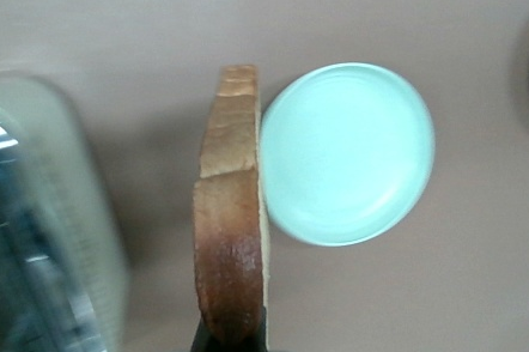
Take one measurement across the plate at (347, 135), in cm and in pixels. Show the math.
True size ≈ 19.8 cm
Opposite edges: (347, 64), (347, 244)
Size in the image = 244 − 64 = 180 px
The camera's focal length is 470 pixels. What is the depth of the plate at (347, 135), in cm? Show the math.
Depth = focal length × true size / size in the image = 470 × 19.8 / 180 = 51.7 cm
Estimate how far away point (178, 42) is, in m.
0.450
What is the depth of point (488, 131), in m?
0.547
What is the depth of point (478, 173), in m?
0.558
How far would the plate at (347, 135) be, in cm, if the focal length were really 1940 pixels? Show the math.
Depth = focal length × true size / size in the image = 1940 × 19.8 / 180 = 213.4 cm
